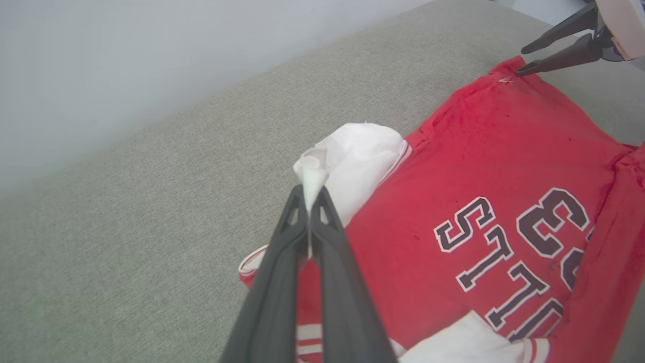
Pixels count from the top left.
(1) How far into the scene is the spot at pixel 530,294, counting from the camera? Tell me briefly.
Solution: Roughly 20.1 cm from the viewpoint.
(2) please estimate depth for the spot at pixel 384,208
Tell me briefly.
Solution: The depth is 23.5 cm.
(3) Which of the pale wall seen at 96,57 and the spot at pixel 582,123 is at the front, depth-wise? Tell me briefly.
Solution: The spot at pixel 582,123, by the look of it.
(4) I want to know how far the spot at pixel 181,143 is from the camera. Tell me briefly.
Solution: Around 29.5 cm.
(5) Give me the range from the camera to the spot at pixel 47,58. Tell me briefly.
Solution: Close to 32.3 cm.
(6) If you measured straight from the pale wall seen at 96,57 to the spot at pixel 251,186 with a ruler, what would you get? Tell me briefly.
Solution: Estimated: 34.9 cm.
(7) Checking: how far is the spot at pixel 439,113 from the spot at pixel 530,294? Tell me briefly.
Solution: Best guess: 19.3 cm.
